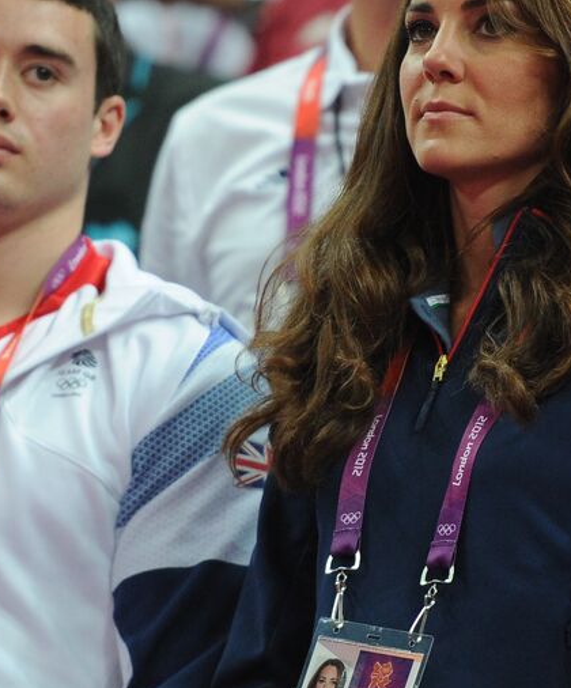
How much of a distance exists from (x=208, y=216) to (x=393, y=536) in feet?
8.76

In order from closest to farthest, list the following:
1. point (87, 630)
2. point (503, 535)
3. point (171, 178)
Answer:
point (503, 535), point (87, 630), point (171, 178)

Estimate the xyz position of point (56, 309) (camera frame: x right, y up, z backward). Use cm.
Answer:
(-40, 6, -791)

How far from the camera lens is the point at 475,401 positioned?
656 centimetres

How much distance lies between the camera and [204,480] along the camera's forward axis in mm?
7493

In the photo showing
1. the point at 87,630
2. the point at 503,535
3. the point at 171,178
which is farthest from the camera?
the point at 171,178

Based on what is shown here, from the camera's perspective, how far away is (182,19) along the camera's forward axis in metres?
12.9

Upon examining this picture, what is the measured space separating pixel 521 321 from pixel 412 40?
79cm

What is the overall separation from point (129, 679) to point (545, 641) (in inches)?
51.6

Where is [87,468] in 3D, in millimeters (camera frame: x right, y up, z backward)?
(-326, -205, -7493)

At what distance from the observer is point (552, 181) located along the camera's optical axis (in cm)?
676

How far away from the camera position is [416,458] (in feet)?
21.6

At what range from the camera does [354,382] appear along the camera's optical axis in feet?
22.2

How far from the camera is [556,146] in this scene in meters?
6.73

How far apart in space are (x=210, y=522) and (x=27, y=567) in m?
0.31

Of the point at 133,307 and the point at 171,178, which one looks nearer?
the point at 133,307

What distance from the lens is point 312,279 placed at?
7.18 m

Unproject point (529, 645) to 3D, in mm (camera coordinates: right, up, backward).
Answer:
(333, -411, -6226)

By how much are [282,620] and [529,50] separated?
0.94 meters

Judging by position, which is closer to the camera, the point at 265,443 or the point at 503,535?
the point at 503,535

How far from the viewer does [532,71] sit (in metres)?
6.79

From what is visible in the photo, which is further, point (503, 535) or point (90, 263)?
point (90, 263)

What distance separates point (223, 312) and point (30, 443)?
0.60m
